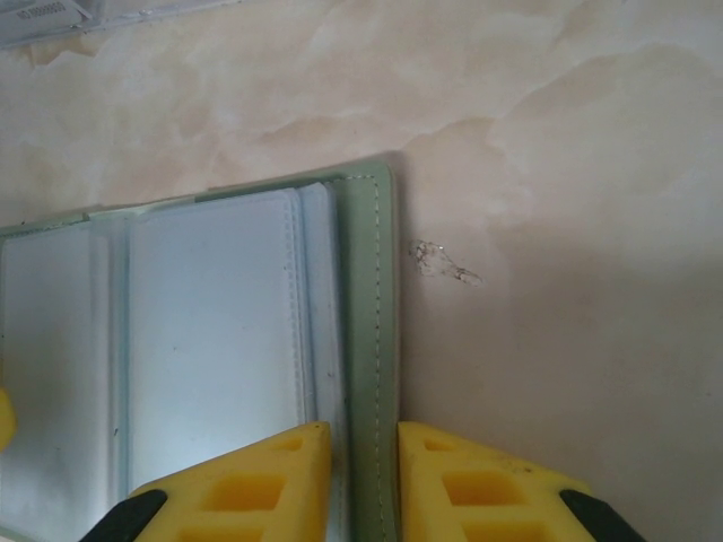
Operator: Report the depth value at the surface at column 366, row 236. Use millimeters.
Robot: ~95mm.
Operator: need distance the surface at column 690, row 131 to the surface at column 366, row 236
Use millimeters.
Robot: ~61mm.
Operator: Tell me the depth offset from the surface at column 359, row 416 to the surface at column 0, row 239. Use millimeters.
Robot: ~67mm.
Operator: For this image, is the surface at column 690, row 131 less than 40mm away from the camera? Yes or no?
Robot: No.
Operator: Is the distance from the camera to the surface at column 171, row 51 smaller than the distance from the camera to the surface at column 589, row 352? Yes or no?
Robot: No.
